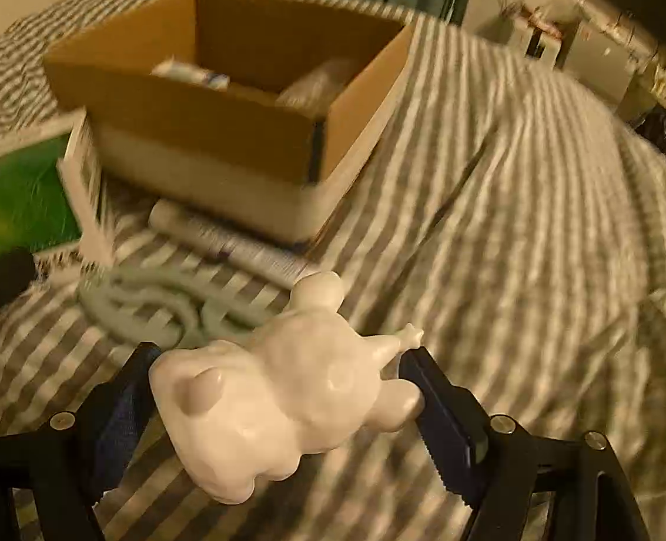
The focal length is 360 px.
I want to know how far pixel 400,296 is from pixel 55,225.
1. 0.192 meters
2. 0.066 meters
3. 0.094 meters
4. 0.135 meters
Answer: 1
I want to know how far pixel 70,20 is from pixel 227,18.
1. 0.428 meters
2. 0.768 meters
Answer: 1
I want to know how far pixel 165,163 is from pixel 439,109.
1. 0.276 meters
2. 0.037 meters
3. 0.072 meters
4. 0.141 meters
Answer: 1
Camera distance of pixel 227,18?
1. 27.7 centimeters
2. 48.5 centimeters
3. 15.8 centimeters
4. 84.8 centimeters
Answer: 1
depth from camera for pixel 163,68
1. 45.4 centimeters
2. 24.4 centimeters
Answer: 2
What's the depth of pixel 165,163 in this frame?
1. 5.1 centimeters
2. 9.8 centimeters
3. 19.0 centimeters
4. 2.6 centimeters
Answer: 3
